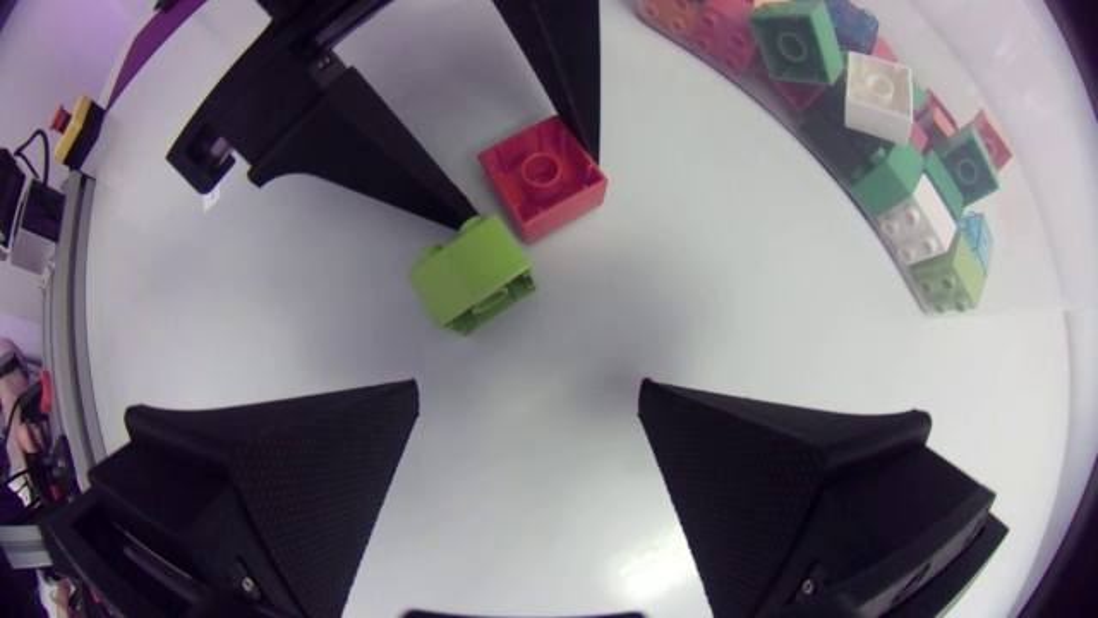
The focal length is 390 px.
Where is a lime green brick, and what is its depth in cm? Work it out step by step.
Position in the image: (470, 273)
Endpoints: (424, 306), (517, 245)
Size in the image = √((517 - 424)² + (306 - 245)²) = 111 px
Physical size ≈ 3.2 cm
Distance = focal length × physical size / size in the image = 390 × 3.2 / 111 = 11.2 cm
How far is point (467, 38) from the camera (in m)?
0.166
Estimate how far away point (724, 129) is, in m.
0.146
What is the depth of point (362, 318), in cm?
14.0
